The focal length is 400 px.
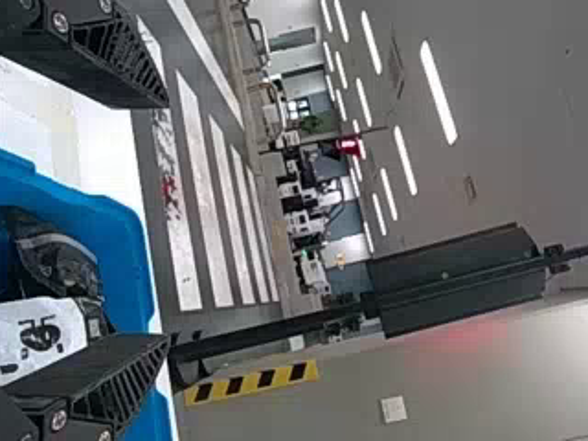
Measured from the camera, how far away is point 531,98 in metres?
2.869

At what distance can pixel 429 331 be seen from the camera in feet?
7.530

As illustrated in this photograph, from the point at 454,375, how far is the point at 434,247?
0.930 metres

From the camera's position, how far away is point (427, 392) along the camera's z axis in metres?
2.191

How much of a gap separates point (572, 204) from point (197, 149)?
10.281 feet

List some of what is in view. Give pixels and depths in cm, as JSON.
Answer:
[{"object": "black packet", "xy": [57, 256], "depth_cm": 33.7}]

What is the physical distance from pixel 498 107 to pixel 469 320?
205.3 cm

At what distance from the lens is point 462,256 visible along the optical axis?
5.488 ft

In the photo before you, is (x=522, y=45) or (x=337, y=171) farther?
(x=337, y=171)

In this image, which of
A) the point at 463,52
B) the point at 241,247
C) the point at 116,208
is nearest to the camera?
the point at 116,208

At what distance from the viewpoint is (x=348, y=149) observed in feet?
25.559

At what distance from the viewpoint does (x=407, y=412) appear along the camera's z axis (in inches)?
86.08

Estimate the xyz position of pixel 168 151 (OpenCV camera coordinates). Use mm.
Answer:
(-944, -519, 3052)

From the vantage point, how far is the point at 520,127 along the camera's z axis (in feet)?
10.161

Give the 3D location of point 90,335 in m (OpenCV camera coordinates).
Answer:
(-0.158, 0.090, 0.319)

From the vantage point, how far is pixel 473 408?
214.3 cm

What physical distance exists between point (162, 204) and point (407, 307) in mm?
1793

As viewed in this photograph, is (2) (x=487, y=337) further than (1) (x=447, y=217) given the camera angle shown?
No
